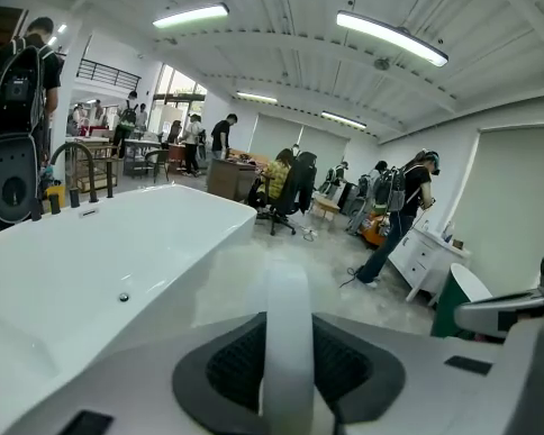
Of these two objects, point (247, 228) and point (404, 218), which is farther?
point (404, 218)

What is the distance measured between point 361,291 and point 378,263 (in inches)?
13.30

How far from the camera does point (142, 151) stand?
300.1 cm

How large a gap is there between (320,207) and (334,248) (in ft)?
3.46

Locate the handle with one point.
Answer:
(289,350)

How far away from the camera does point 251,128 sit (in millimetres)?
5202

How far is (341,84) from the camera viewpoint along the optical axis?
2.81 meters

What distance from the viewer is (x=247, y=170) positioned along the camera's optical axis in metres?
2.64

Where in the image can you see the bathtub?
[90,273]

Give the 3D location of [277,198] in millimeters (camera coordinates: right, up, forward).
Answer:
(63, 244, 2149)

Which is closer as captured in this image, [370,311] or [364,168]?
[370,311]

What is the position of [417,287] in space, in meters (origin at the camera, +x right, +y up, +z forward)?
(1.601, -0.745, 1.405)

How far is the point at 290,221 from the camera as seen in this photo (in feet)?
9.49

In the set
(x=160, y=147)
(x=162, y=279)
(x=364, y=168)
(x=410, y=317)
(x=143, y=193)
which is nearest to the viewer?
(x=162, y=279)

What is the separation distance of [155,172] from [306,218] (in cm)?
333.5

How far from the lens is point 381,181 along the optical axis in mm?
1346

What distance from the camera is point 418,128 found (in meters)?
2.63

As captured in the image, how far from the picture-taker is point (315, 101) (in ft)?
11.77

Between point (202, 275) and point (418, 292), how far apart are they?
2550 millimetres
